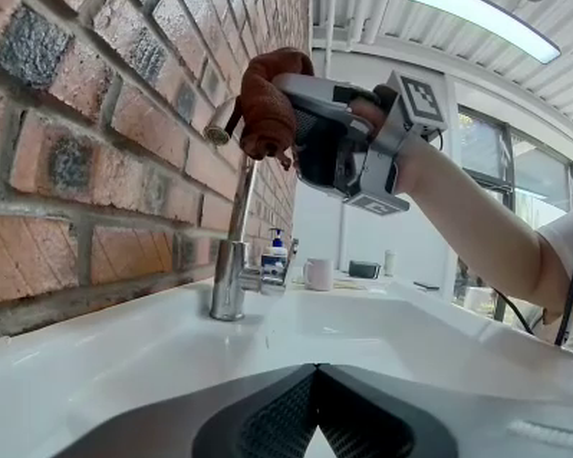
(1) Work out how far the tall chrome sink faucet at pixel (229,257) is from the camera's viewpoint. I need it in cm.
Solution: about 26.3cm
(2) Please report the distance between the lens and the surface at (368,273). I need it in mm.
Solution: about 956mm
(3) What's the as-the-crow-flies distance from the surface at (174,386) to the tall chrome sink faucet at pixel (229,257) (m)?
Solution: about 0.157m
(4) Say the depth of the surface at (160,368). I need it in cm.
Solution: about 14.3cm
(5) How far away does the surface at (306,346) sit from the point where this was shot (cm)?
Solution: about 43.0cm
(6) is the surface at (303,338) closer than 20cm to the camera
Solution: no
